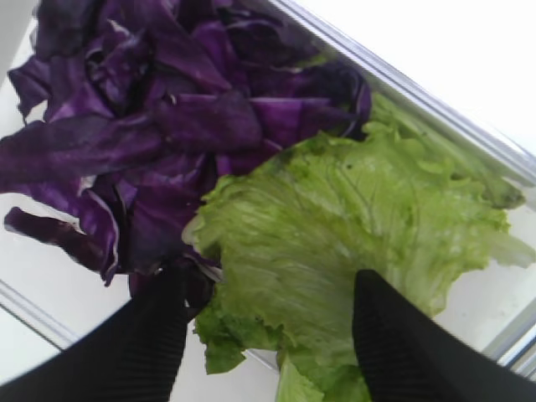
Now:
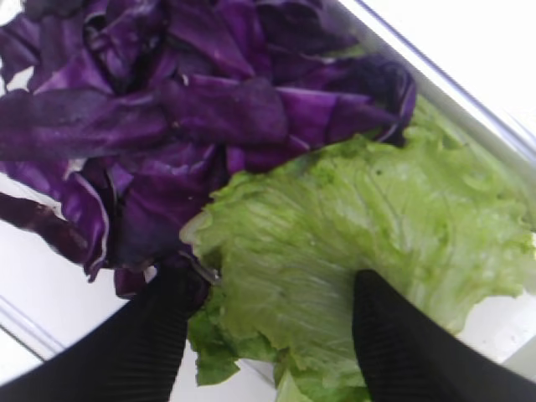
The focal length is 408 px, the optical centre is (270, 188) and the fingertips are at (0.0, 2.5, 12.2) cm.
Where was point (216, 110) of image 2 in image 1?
[200, 123]
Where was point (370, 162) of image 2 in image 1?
[340, 157]
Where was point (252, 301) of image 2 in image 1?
[251, 285]
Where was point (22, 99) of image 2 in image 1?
[38, 129]
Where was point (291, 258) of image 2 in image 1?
[278, 249]
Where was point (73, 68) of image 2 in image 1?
[78, 98]
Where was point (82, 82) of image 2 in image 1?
[86, 109]
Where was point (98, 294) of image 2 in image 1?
[114, 298]
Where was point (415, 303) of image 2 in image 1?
[393, 284]
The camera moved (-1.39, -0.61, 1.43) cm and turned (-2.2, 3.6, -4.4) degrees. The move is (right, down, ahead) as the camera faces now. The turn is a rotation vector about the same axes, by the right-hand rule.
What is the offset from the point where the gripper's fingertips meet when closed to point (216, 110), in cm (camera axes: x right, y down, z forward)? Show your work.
In image 1: (200, 123)
Lens distortion: small
Corrected for the turn = (200, 123) rotated by (2.2, -3.6, 4.4) degrees = (179, 100)
Shift in x = 179 - 216 = -37 px
Pixels from centre = 179 - 270 = -91 px
Depth = (focal length · move right - pixels from centre · move ahead) / shift = (408 · (-1.39) - (-91) · 1.43) / (-37) = (-567.12 - (-130.13)) / (-37) = -436.99 / (-37) = 11.8 cm
Right of the camera = (x - centre x) · depth / focal length = (216 - 270) · 11.8 / 408 = -1.6 cm
Down from the camera = (y - centre y) · depth / focal length = (110 - 188) · 11.8 / 408 = -2.3 cm
Offset = (right, down, depth) - fingertips = (-1.6, -2.3, 11.8) - (0.0, 2.5, 12.2) = (-1.6, -4.8, -0.4) cm
Between the fingers? no
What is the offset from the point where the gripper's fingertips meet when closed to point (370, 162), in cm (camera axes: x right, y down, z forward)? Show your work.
In image 1: (340, 157)
Lens distortion: small
Corrected for the turn = (340, 157) rotated by (2.2, -3.6, 4.4) degrees = (317, 146)
Shift in x = 317 - 370 = -53 px
Pixels from centre = 317 - 270 = 47 px
Depth = (focal length · move right - pixels from centre · move ahead) / shift = (408 · (-1.39) - 47 · 1.43) / (-53) = (-567.12 - 67.21) / (-53) = -634.33 / (-53) = 12.0 cm
Right of the camera = (x - centre x) · depth / focal length = (370 - 270) · 12.0 / 408 = 2.9 cm
Down from the camera = (y - centre y) · depth / focal length = (162 - 188) · 12.0 / 408 = -0.8 cm
Offset = (right, down, depth) - fingertips = (2.9, -0.8, 12.0) - (0.0, 2.5, 12.2) = (2.9, -3.3, -0.2) cm
Between the fingers? no
